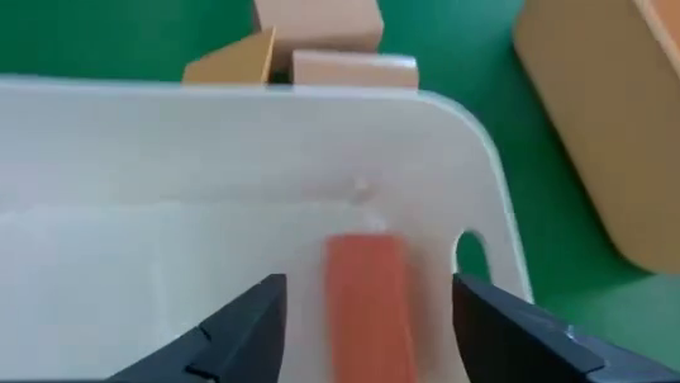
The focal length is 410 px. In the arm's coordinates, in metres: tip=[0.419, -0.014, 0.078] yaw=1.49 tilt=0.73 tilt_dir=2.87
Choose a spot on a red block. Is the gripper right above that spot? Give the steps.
Red block: at (370, 316)
Where the gripper would land: (346, 318)
Offset right in the picture ≈ 0.008 m
Offset up in the picture ≈ 0.001 m
Picture right, in the arm's axes = (cos(yaw), sin(yaw)) = (cos(1.49), sin(1.49)) = (0.081, 0.997)
Picture up, in the arm's axes = (-sin(yaw), cos(yaw)) = (-0.997, 0.081)
Move = offset right · picture right + offset up · picture up = 0.008 · (0.081, 0.997) + 0.001 · (-0.997, 0.081) = (0.000, 0.008) m
Target = tip + move = (0.419, -0.014) + (0.000, 0.008) = (0.419, -0.006) m
Distance to move = √(0.000² + 0.008²) = 0.008 m
Lined up (within 0.02 m)? 0.008 < 0.02, so yes
